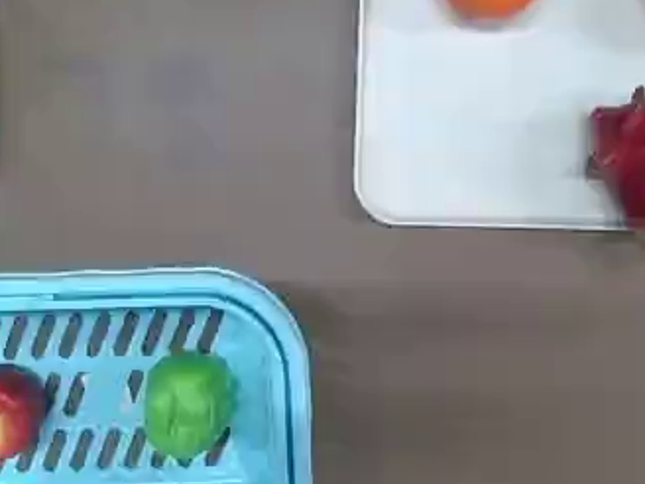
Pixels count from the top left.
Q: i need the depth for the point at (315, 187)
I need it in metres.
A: 0.576m
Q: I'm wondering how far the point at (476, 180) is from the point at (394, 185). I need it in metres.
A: 0.062m
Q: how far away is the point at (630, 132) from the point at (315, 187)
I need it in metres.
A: 0.219m
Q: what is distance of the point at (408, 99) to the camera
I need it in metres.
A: 0.570m
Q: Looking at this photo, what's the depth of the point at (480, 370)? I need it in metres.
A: 0.593m
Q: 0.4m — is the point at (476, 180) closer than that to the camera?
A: No
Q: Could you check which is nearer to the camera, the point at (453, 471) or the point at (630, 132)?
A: The point at (630, 132)
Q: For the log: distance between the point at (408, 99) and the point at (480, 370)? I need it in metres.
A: 0.215m
